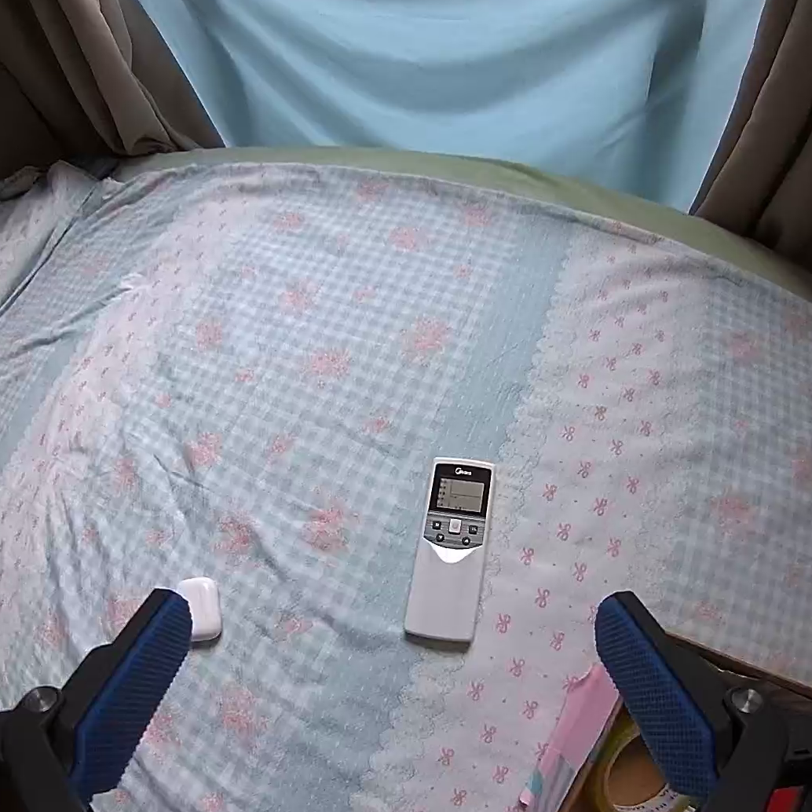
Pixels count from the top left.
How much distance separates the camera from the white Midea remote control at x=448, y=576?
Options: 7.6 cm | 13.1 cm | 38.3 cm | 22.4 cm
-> 38.3 cm
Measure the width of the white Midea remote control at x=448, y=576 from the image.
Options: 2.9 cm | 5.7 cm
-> 5.7 cm
